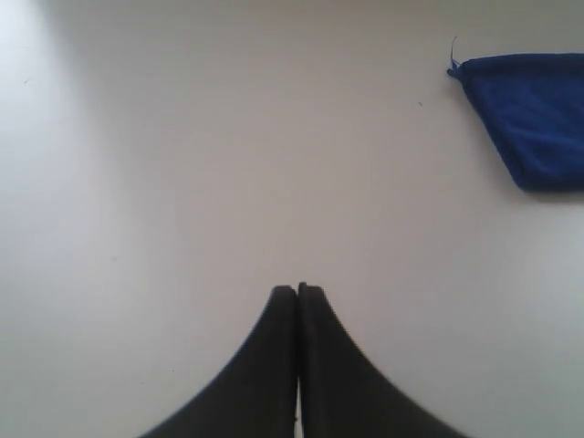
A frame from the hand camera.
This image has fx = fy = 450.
Estimate how far from the lens the surface at column 178, row 209 is.
1. 4 centimetres
2. 31 centimetres
3. 8 centimetres
4. 15 centimetres
2. 31 centimetres
The surface at column 286, row 256 and the surface at column 253, row 186: how much farther off is the second one?
1. 10 centimetres
2. 7 centimetres
3. 3 centimetres
4. 4 centimetres
4. 4 centimetres
Camera-to-surface at column 349, row 279 range?
1. 27 centimetres
2. 38 centimetres
3. 53 centimetres
4. 75 centimetres
1. 27 centimetres
Estimate how far from the lens the surface at column 339, row 352 is.
1. 8 centimetres
2. 14 centimetres
1. 8 centimetres
Where along the depth axis is the surface at column 194, row 186, counting from the camera?
1. 32 centimetres
2. 23 centimetres
1. 32 centimetres
Quick one: depth of the surface at column 311, row 310?
1. 3 centimetres
2. 6 centimetres
3. 10 centimetres
3. 10 centimetres
The surface at column 349, row 279 and the surface at column 286, row 256: distance?
1. 4 centimetres
2. 2 centimetres
1. 4 centimetres
